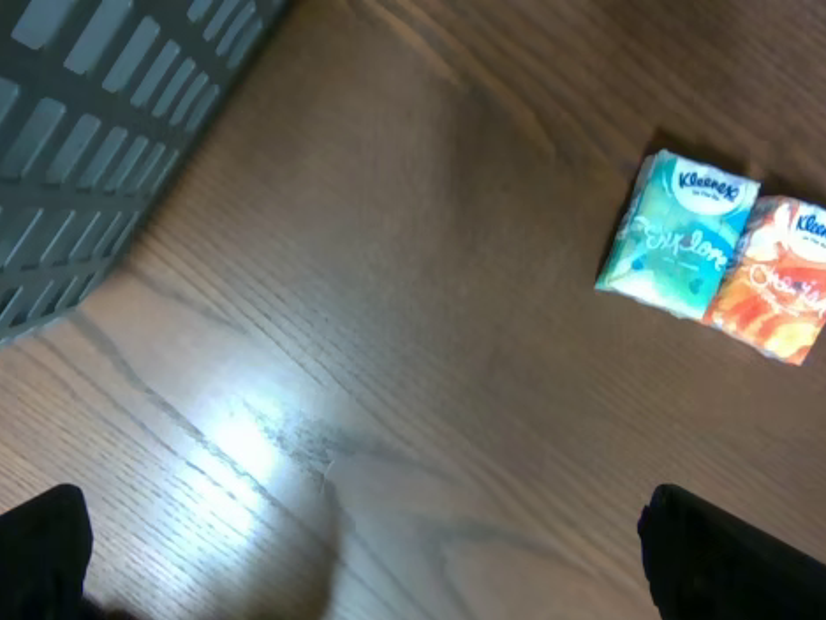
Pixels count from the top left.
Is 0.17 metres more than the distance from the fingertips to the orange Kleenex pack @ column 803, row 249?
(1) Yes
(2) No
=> 2
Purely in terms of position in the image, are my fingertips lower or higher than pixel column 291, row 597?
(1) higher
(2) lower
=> 1
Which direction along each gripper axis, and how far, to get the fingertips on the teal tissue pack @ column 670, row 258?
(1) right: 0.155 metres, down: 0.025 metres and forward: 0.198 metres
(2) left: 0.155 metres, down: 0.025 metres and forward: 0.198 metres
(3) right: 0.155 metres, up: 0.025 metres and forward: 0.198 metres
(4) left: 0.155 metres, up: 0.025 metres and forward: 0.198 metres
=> 1
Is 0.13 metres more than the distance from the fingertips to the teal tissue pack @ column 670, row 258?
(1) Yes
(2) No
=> 2
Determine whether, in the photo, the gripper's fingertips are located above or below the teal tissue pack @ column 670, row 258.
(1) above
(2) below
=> 2
